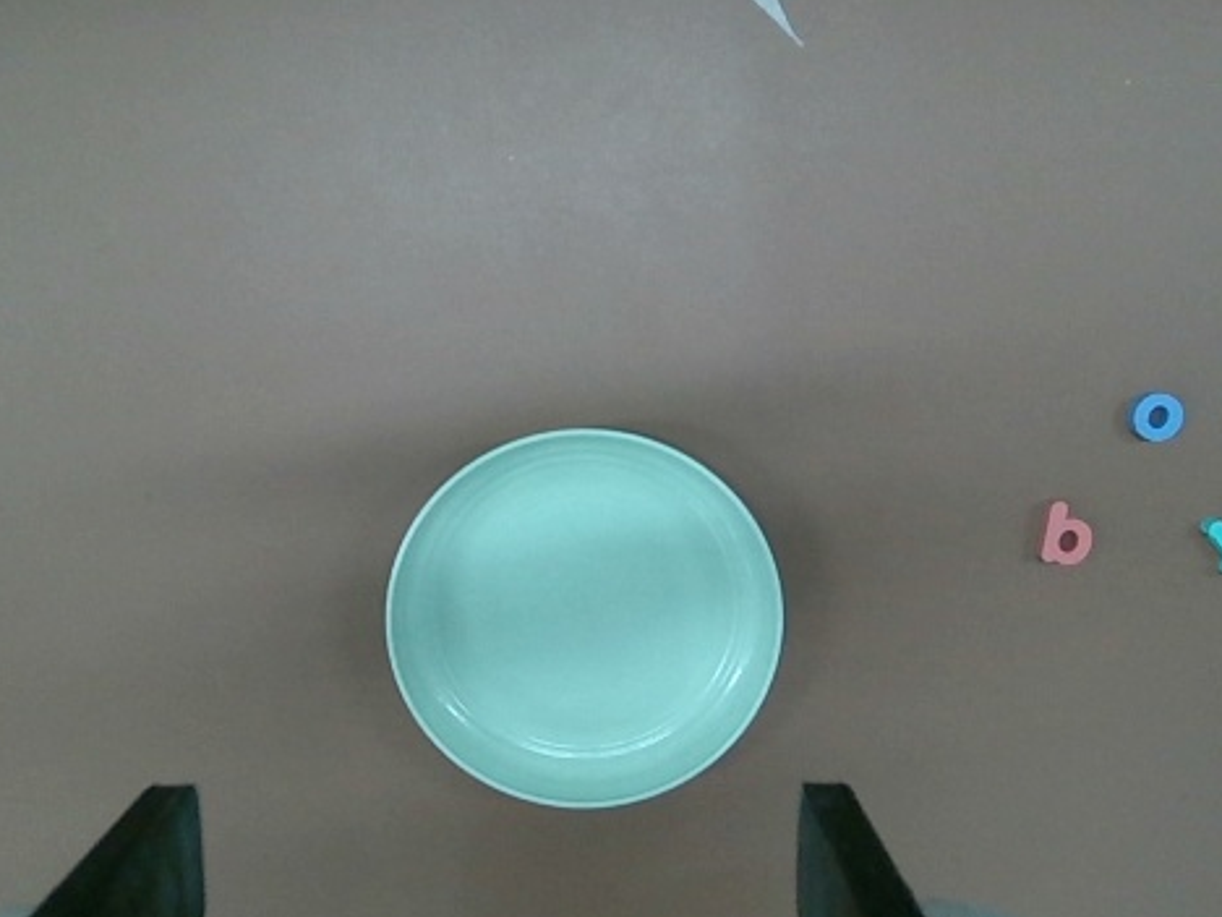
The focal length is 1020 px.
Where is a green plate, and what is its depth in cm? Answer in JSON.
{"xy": [586, 610], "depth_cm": 52.5}
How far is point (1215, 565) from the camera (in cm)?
52.7
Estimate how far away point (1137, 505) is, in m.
0.522
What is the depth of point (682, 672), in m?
0.527
